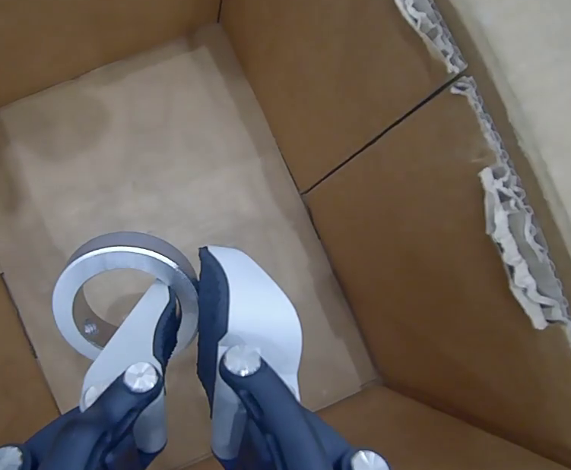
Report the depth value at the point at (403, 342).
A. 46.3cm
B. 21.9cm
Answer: B
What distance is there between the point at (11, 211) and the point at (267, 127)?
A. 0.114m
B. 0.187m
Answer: B
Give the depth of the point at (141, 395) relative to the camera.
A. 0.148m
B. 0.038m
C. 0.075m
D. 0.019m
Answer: C
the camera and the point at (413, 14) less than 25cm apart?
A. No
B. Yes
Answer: B
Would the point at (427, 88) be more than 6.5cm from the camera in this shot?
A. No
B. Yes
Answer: B
